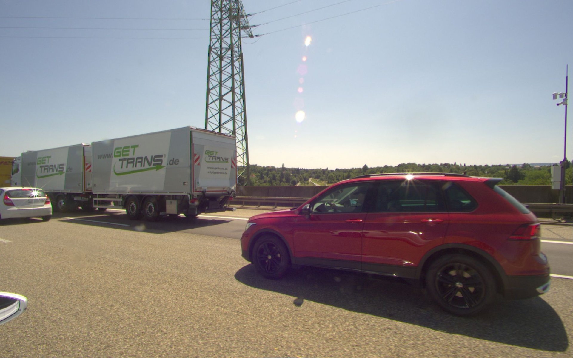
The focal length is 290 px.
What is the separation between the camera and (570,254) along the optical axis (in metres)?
6.48

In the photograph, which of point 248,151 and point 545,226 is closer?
point 545,226

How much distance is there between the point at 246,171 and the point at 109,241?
49.0 m

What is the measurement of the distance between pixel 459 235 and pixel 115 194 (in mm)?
15884

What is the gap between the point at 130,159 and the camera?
1310cm

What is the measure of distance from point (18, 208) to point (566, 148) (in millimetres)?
22382

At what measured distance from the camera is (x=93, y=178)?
14.9m

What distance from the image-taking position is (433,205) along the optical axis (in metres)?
3.63

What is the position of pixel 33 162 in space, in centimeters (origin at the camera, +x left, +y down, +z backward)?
(1622, -137, -1879)

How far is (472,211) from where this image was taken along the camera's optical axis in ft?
11.1

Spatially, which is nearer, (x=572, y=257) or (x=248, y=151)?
(x=572, y=257)

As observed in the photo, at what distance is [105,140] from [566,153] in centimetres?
2000

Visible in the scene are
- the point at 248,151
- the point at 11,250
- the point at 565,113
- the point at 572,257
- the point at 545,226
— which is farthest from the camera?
the point at 248,151

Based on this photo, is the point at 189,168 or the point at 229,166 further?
the point at 229,166

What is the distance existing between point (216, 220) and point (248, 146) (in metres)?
45.2

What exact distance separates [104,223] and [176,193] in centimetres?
329

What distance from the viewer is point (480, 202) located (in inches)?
132

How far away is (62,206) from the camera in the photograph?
16729mm

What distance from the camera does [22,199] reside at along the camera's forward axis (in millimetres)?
12165

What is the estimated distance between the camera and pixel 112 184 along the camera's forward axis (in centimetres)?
1387

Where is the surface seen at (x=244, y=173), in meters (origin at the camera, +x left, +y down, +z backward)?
(7.87, -1.92, -54.27)

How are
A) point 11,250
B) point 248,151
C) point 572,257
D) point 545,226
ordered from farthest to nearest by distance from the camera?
point 248,151
point 11,250
point 572,257
point 545,226

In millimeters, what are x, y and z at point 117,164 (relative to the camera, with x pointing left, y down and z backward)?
(7916, -913, -13658)
